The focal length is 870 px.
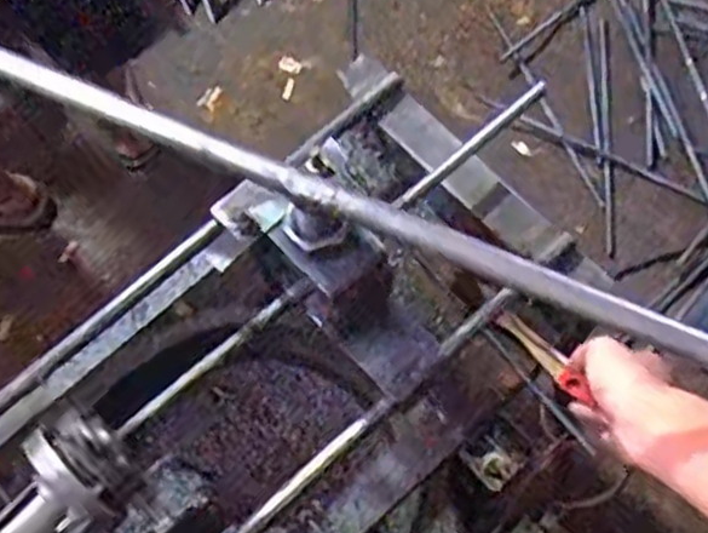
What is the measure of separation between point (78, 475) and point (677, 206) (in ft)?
3.940

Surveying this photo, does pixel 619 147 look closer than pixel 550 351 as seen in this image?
No

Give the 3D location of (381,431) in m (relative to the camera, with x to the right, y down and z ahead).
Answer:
(0.024, 0.140, 0.736)

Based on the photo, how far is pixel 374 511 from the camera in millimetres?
728

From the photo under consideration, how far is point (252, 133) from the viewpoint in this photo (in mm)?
1566

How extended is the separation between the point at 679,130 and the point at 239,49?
0.809 m

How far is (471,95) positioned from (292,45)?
1.131ft

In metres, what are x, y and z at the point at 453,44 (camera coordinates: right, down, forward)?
(0.184, -0.413, 1.625)

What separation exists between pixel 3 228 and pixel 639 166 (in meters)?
1.101

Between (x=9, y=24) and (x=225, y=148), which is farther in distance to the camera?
(x=9, y=24)

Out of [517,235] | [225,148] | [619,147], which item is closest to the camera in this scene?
[225,148]

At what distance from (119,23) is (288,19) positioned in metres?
0.310

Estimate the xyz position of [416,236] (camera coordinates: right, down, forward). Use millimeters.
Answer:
(36, -17, 496)

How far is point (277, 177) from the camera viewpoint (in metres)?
0.514

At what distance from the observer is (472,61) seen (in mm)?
1611

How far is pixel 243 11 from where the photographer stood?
1650mm

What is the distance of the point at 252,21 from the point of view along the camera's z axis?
64.49 inches

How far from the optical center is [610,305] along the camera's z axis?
18.83 inches

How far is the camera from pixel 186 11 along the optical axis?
1.617m

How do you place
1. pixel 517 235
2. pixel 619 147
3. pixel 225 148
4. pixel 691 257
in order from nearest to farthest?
pixel 225 148 < pixel 517 235 < pixel 691 257 < pixel 619 147

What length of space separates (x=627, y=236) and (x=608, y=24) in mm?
418

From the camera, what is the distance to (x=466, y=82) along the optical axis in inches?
62.69

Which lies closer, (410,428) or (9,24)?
(410,428)
